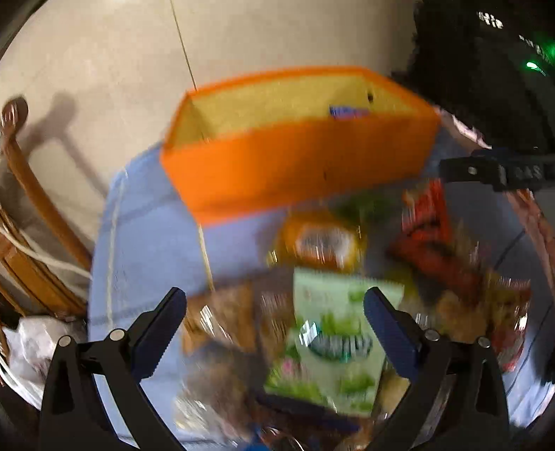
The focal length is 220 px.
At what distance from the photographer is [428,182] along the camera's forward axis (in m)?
0.279

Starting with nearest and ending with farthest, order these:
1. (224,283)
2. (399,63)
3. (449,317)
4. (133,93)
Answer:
(449,317) → (224,283) → (133,93) → (399,63)

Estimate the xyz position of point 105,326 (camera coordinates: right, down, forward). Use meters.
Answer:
(-0.226, 0.131, 0.193)

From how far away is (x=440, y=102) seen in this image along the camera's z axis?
1.183 feet

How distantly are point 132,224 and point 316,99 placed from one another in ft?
1.297

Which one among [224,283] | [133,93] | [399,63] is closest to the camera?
[224,283]

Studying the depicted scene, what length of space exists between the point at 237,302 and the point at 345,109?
37.0cm

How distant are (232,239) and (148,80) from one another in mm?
320

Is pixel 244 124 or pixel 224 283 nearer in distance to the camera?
pixel 224 283

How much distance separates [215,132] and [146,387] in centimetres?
41.0

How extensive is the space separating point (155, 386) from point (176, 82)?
44.6 centimetres

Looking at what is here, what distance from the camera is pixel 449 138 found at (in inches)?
13.46

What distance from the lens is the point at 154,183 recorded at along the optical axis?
334mm

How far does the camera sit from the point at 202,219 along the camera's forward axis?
25.8cm

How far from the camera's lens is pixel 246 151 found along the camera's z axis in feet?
0.637

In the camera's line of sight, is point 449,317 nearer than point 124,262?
Yes

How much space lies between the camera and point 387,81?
11.23 inches

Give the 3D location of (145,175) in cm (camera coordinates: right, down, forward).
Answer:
(-25.4, -9.8, 35.3)

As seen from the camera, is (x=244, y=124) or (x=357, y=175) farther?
(x=244, y=124)

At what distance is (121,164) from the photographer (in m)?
0.360

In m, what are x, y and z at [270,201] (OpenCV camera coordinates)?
(-0.008, -0.029, 0.257)

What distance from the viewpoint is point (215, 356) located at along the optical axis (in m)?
0.177

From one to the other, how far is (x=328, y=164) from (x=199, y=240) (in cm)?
17.8
